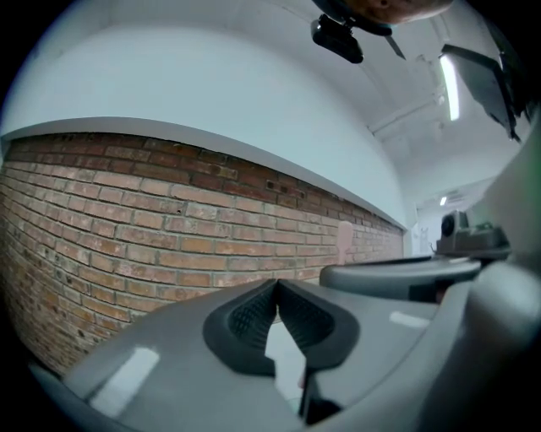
The depth of pixel [363, 120] minus the depth of pixel [348, 169] comes out to 70.7 cm.
As the crow flies, pixel [363, 120] to pixel [348, 169] is 163.4 cm.
The depth of pixel [188, 164] is 40.4 cm.
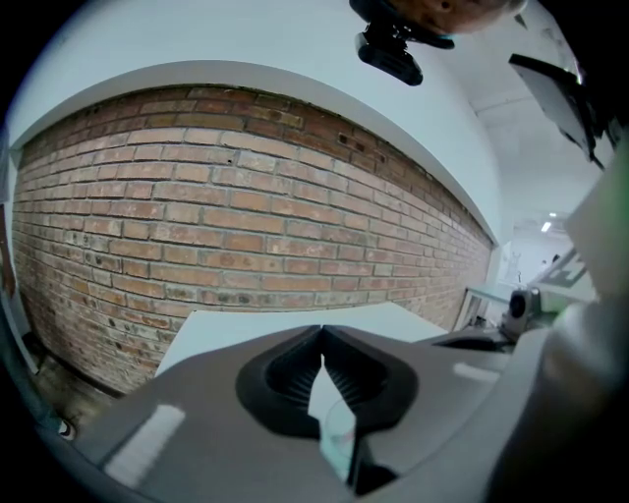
The depth of pixel [344, 290] minus the depth of pixel [265, 279] comes out to 10.5 cm.
As the crow flies, pixel [401, 337] to the brick wall at [246, 226] is 55.2 cm.
The depth of pixel [401, 337] is 36.9 cm.
